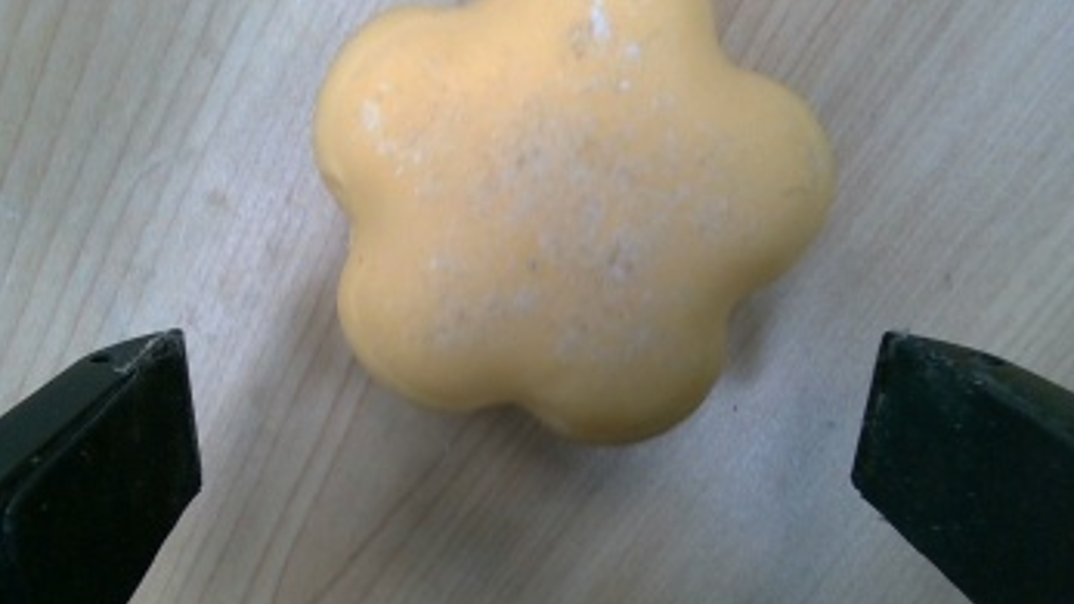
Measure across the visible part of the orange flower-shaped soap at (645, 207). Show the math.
Actual span ≈ 5.9 cm
Edges: (345, 207), (824, 207)
Apparent span = 824 − 345 = 479 px
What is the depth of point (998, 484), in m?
0.069
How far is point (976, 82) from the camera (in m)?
0.101
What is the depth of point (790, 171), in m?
0.079
